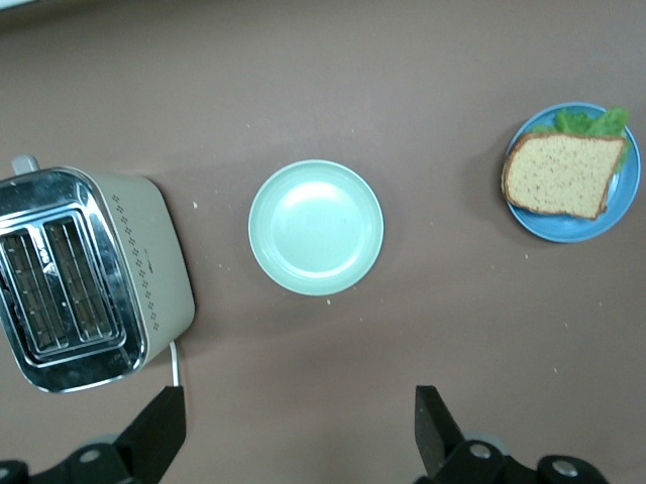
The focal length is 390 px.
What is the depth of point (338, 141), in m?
0.58
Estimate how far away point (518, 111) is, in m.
0.57
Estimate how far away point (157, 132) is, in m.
0.58
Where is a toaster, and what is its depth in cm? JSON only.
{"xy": [86, 277], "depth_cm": 43.3}
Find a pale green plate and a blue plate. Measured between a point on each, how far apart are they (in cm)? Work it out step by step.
Pale green plate: pixel (315, 227), depth ≈ 59.0 cm
Blue plate: pixel (606, 225), depth ≈ 57.3 cm
Gap across the image ≈ 43.0 cm
Depth gap = 59.0 - 57.3 = 1.7 cm
Straight-line distance = √(gap across the image² + depth gap²) = √(43.0² + 1.7²) = 43.0 cm
